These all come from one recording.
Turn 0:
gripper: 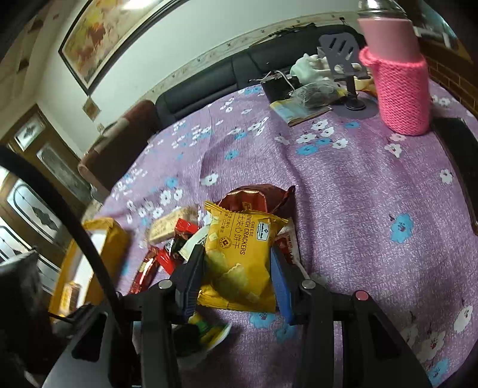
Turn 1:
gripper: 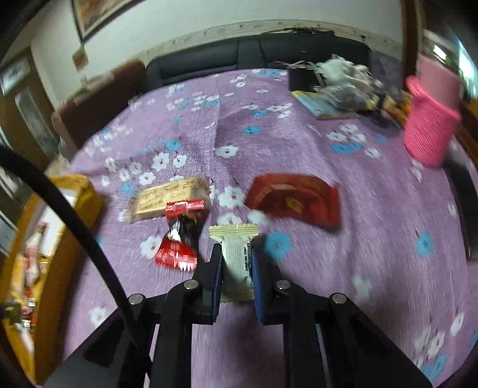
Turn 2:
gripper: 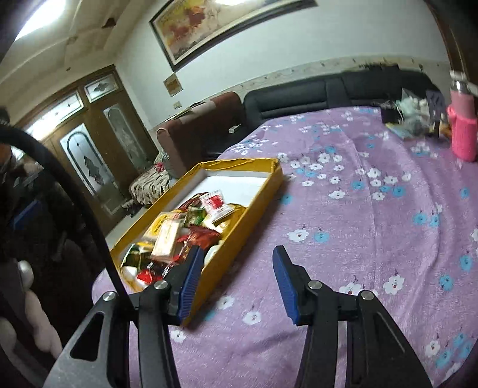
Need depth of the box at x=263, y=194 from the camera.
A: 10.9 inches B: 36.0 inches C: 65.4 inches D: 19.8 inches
A
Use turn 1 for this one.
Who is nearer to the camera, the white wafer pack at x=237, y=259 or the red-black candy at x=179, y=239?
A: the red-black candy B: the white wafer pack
B
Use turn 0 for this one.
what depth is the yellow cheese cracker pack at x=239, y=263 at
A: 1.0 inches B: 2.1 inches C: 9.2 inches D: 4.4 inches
D
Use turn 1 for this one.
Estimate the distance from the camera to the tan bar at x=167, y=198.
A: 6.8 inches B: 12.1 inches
A
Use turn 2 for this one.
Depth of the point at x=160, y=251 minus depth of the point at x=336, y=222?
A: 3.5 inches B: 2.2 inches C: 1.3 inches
B
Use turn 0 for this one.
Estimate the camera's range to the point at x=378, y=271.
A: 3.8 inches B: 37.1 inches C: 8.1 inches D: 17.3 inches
A
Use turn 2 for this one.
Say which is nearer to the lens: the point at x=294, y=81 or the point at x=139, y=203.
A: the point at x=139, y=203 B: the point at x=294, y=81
B
